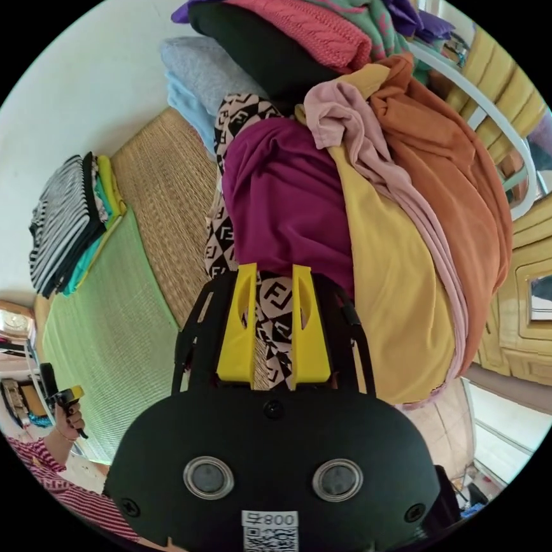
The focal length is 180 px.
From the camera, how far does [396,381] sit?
5.36 inches

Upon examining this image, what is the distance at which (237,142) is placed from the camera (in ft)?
0.555

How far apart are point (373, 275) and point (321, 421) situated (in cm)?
13.2

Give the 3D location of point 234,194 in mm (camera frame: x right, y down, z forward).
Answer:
(-44, -88, 178)

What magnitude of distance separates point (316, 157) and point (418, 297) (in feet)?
0.574

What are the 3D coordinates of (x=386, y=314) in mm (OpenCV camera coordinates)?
(99, 34, 141)

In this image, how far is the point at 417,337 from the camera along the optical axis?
13.5 cm

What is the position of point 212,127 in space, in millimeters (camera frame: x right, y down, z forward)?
(-101, -240, 219)

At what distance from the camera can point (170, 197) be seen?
0.292 m

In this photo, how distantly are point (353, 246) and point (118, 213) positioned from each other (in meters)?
0.445

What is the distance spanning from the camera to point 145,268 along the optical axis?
10.93 inches

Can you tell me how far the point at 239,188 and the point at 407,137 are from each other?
0.240 metres

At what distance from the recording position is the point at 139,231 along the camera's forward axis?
293mm

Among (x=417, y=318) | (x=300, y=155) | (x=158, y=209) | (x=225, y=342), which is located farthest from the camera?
(x=158, y=209)

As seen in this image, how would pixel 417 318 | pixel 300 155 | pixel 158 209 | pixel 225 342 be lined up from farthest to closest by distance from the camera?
pixel 158 209, pixel 300 155, pixel 417 318, pixel 225 342

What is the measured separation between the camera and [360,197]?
15.4 centimetres

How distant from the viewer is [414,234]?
0.153 meters

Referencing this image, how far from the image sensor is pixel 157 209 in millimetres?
292

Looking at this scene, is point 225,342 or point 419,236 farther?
point 419,236

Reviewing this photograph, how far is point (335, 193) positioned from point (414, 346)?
0.554 feet

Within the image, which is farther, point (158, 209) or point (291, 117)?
point (158, 209)

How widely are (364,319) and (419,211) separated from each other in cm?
13.8
